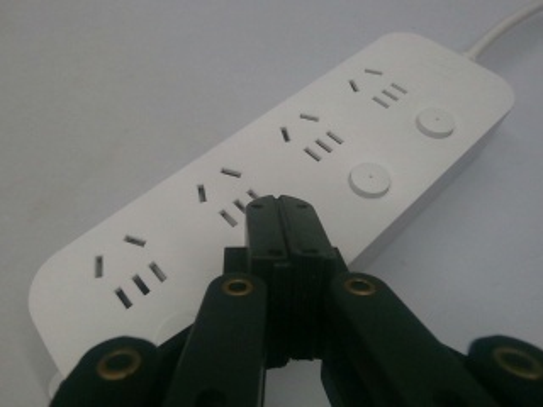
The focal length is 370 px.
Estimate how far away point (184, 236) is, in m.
0.123
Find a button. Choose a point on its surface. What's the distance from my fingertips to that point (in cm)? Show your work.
Where the fingertips would meet: at (266, 224), depth ≈ 11.2 cm
Button: at (370, 180), depth ≈ 13.2 cm
Ahead = object depth − fingertip depth = 13.2 − 11.2 = 2.0 cm
Right of the fingertips ≈ 3.9 cm
Down from the fingertips ≈ -1.5 cm
Total distance = √(ahead² + right² + down²) = √(2.0² + 3.9² + (-1.5)²) = 4.6 cm
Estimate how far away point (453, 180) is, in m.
0.168
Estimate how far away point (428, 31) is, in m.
0.231
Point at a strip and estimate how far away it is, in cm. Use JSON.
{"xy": [260, 153], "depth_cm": 14.2}
